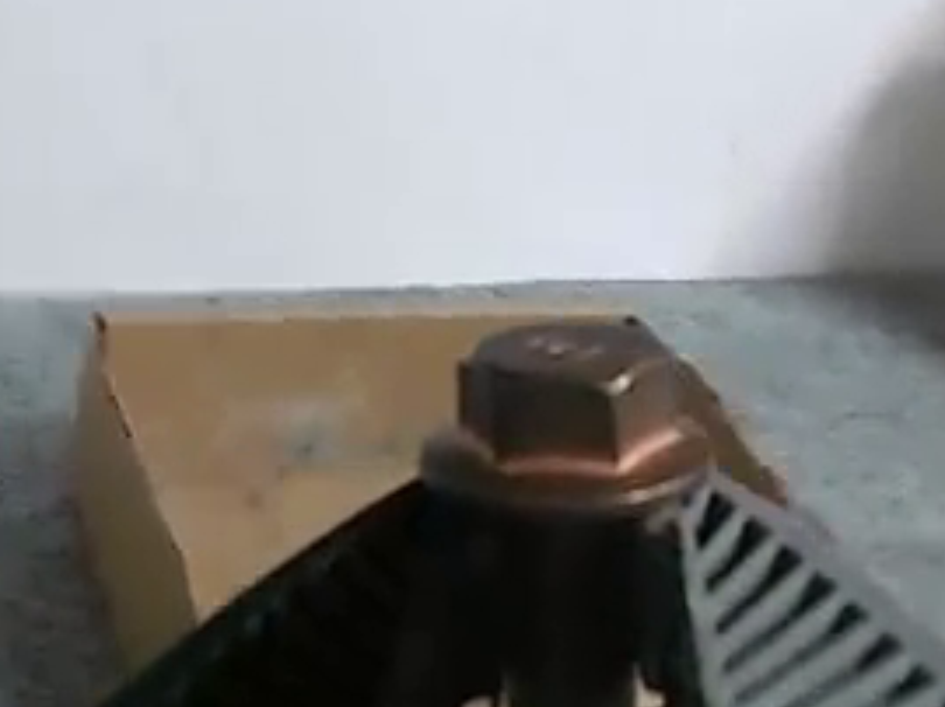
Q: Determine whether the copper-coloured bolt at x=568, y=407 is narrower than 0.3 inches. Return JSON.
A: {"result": false}
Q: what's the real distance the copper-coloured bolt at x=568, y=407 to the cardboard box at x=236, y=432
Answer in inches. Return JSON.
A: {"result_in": 12.7}
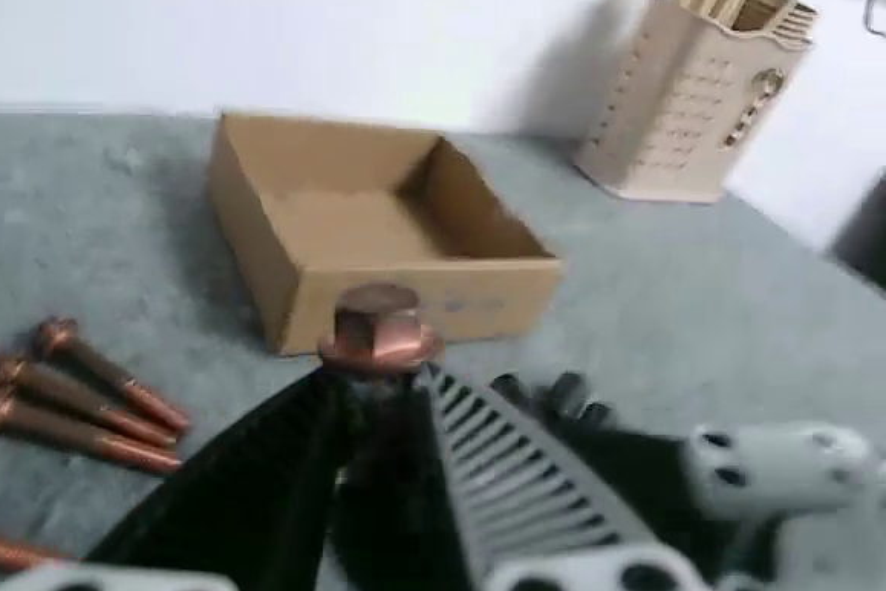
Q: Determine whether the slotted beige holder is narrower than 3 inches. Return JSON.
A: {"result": false}
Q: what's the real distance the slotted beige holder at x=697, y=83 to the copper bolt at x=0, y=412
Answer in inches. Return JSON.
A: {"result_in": 22.1}
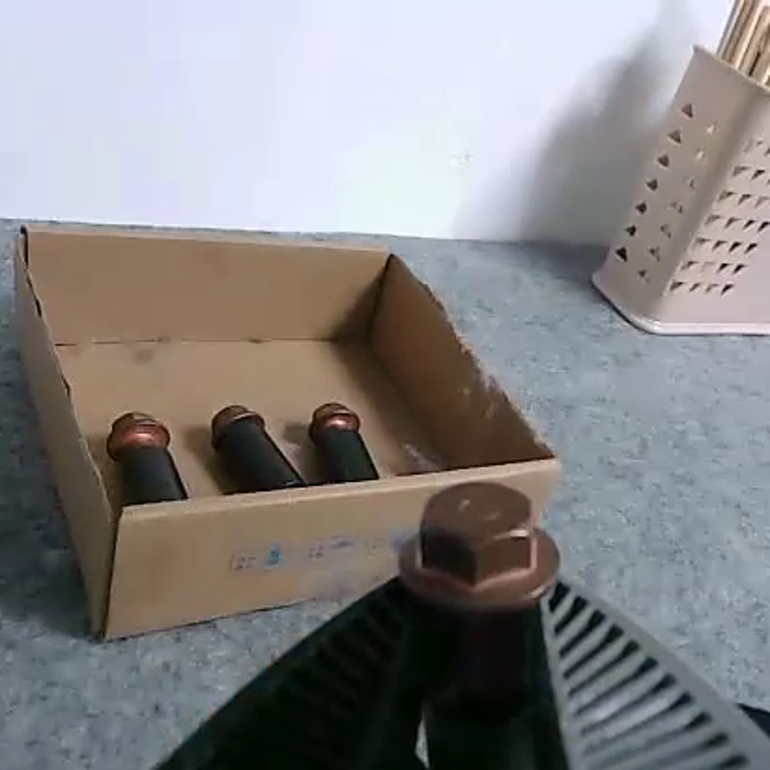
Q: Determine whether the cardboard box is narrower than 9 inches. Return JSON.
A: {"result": true}
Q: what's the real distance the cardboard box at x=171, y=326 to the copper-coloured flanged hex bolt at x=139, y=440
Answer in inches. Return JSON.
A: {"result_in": 3.4}
